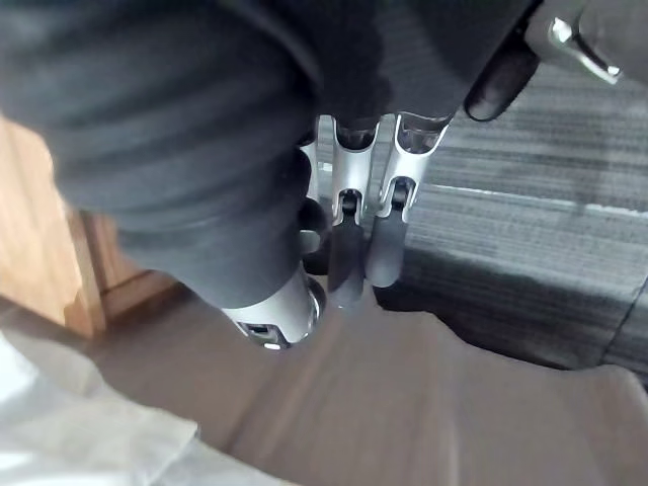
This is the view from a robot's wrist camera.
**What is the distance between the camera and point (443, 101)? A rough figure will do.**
0.08 m

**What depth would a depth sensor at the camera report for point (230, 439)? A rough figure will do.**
0.31 m

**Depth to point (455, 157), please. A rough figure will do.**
0.55 m

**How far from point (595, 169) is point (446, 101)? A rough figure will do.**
0.57 m

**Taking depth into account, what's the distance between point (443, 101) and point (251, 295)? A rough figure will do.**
0.07 m

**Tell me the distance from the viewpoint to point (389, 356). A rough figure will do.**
0.41 m

